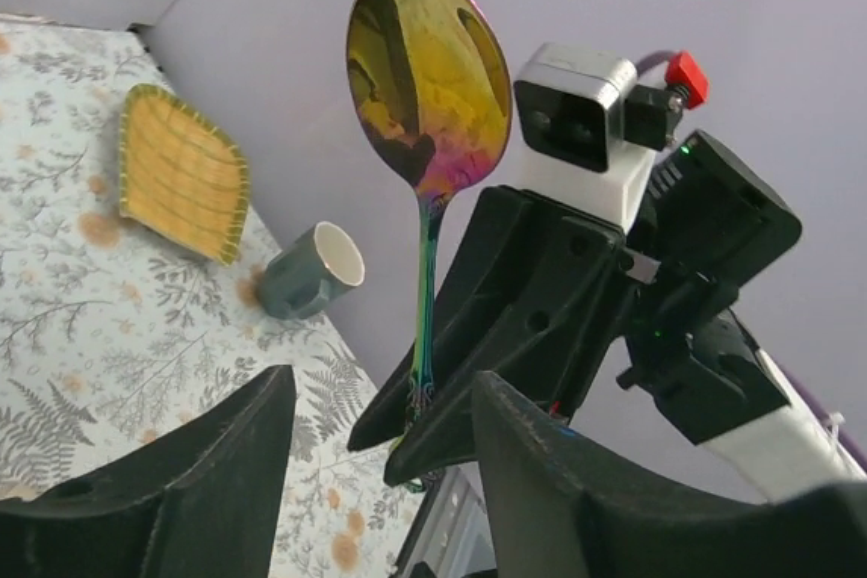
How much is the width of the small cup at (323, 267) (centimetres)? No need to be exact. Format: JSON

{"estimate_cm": 8}

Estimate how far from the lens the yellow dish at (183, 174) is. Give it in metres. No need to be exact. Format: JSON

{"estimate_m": 0.68}

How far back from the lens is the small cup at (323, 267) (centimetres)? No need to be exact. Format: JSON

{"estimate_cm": 63}

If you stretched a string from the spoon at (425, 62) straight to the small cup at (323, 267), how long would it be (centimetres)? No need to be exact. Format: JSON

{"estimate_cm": 49}

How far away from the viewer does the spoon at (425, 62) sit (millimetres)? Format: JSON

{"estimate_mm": 143}

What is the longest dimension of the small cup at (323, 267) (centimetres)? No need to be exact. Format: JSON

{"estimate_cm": 13}

